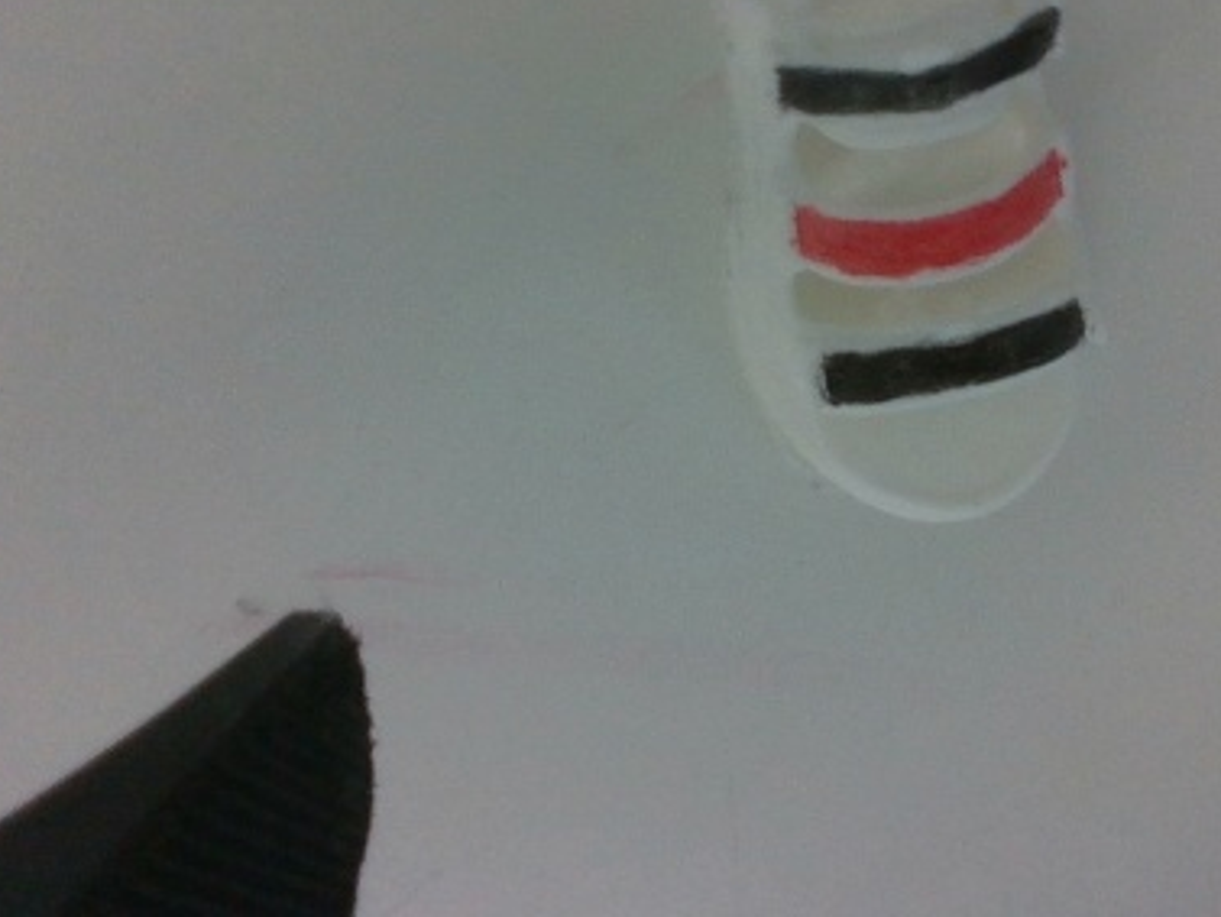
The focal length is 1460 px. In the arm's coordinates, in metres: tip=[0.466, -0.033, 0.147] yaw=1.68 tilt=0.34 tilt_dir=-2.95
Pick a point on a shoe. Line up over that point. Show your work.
Shoe: at (914, 238)
Where the gripper would land: (792, 506)
Offset right in the image ≈ 0.018 m
Offset up in the image ≈ 0.045 m
Image right, in the arm's axes = (cos(yaw), sin(yaw)) = (cos(1.68), sin(1.68)) = (-0.109, 0.994)
Image up, in the arm's axes = (-sin(yaw), cos(yaw)) = (-0.994, -0.109)
Move = offset right * image right + offset up * image up = 0.018 * (-0.109, 0.994) + 0.045 * (-0.994, -0.109) = (-0.047, 0.013) m
Target = tip + move = (0.466, -0.033) + (-0.047, 0.013) = (0.419, -0.020) m
Length of the move = sqrt((-0.047)^2 + 0.013^2) = 0.049 m
Lined up already (within 0.02 m)? 0.049 >= 0.02, so no
